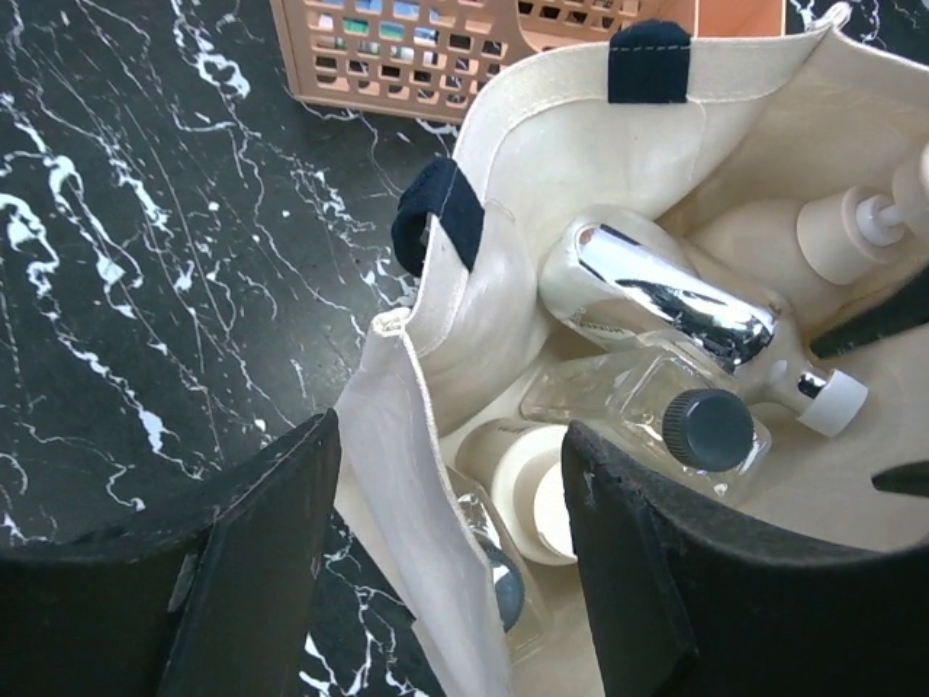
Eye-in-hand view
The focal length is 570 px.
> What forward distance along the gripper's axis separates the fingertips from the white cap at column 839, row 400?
about 3.1 inches
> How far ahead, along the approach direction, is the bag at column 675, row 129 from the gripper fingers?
about 7.1 inches
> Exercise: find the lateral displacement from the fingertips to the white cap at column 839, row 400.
7.5 inches to the right
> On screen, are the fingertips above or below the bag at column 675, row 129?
below
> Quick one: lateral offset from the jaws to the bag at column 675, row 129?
4.3 inches to the right
